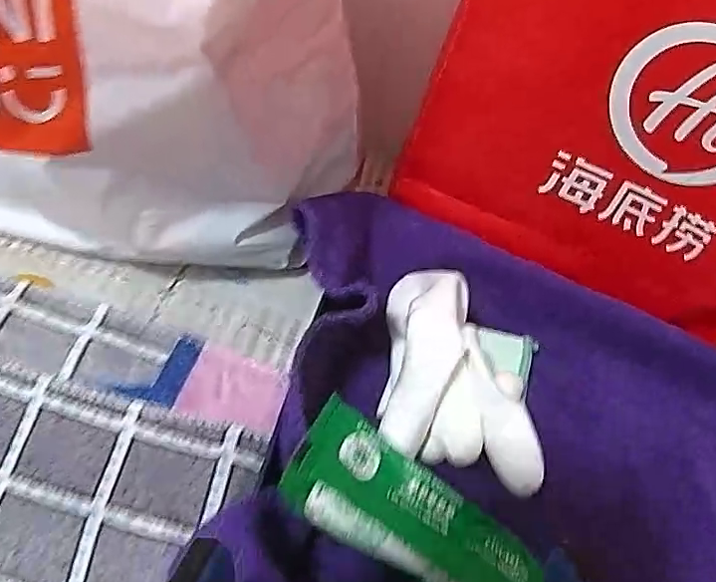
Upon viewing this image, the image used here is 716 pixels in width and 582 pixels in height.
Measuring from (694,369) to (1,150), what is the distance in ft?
1.22

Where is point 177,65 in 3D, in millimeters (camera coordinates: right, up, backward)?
(-59, 75, -186)

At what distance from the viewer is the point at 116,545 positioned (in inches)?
7.83

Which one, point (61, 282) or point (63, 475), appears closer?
point (63, 475)

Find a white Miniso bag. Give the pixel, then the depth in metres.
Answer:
(102, 1), 0.166 metres

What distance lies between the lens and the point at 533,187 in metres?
0.29

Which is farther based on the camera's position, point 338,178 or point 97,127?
point 338,178

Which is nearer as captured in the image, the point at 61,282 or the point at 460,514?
the point at 460,514

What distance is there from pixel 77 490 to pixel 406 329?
14.5 cm

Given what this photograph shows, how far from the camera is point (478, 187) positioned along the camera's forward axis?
304 millimetres

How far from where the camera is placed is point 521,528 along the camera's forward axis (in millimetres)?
244

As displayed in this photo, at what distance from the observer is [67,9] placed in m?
0.17

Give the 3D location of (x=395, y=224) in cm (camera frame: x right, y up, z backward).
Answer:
(1.9, 3.4, -31.1)

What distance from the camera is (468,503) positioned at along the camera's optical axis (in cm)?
23.0

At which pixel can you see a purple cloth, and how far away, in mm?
[650, 421], 311 mm

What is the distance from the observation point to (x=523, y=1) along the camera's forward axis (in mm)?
233

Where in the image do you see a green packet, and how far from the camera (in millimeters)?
(419,517), 216 millimeters

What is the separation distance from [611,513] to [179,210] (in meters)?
0.24

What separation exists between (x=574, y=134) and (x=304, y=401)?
17.3 centimetres

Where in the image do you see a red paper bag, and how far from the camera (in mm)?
(679, 79), 234 mm

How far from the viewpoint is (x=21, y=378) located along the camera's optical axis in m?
0.23
